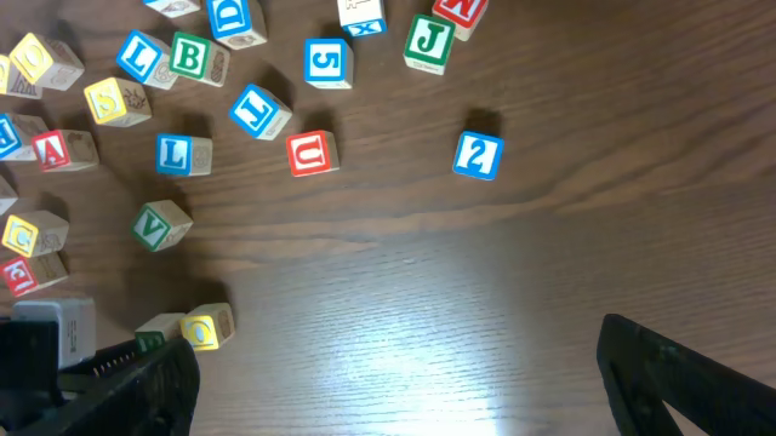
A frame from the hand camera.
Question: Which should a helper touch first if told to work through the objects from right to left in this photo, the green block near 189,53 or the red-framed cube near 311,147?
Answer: the red-framed cube

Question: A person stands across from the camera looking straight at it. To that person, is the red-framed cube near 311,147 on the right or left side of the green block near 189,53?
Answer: left

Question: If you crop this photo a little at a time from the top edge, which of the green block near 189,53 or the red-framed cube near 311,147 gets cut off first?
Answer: the green block

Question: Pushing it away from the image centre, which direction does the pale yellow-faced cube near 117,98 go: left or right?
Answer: left

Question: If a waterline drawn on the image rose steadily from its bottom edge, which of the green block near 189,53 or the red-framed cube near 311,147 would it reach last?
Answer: the green block

